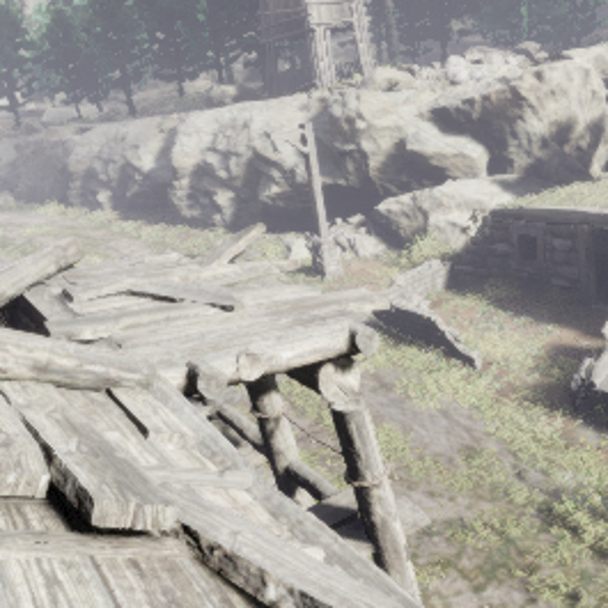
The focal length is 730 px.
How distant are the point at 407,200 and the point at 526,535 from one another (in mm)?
14872

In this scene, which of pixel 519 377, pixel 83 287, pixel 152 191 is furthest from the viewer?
pixel 152 191

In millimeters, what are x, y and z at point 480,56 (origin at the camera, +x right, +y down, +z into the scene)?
(6832, -9767, 28256)

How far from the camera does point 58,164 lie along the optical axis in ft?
133

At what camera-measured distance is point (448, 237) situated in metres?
23.9

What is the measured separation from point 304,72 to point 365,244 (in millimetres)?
11223

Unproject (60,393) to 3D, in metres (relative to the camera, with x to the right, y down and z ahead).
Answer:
(-1.85, 0.65, 5.54)

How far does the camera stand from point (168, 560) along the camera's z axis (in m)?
3.65

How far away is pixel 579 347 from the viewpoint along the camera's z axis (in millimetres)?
17504

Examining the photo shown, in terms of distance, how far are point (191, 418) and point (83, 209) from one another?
110 ft

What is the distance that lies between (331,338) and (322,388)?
0.62m

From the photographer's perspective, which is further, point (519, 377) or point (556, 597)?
point (519, 377)

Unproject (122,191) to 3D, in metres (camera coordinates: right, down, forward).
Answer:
(-9.32, -5.86, 36.50)

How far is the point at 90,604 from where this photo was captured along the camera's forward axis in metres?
3.07

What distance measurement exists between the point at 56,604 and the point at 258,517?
67.7 inches

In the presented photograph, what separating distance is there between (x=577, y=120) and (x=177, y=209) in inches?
632

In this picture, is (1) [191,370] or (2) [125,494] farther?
(1) [191,370]

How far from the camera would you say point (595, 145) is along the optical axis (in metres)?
26.9

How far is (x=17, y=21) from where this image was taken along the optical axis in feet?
174

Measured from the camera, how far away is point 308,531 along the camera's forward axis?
4483mm

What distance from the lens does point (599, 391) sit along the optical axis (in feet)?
47.5

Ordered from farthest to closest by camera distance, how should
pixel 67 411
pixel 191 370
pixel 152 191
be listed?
pixel 152 191
pixel 191 370
pixel 67 411

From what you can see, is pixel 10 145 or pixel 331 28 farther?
pixel 10 145
